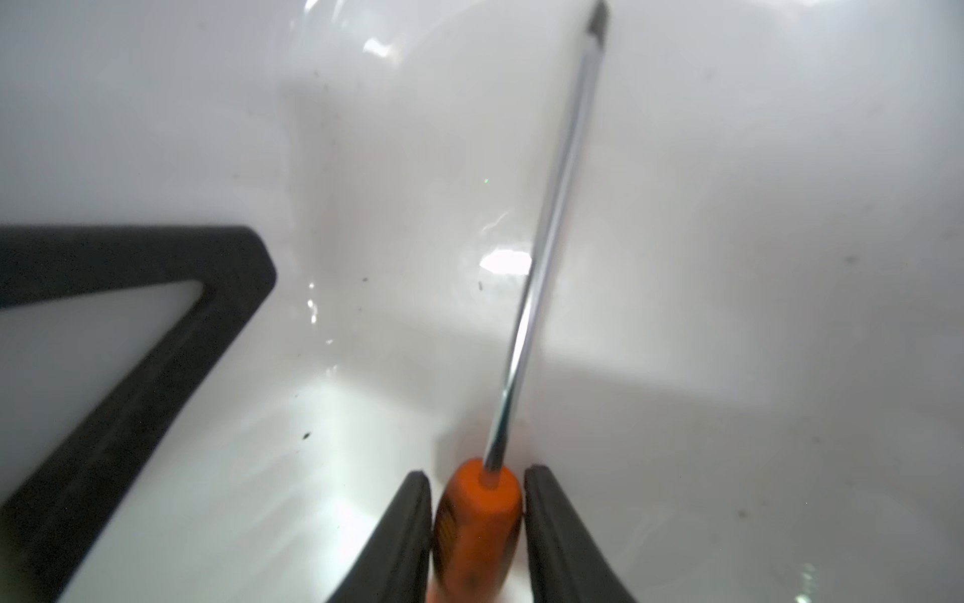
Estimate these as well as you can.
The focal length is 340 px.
Question: what is distance of the orange-handled steel screwdriver at (478, 521) to the camera
A: 2 in B: 8 in C: 5 in D: 4 in
Answer: D: 4 in

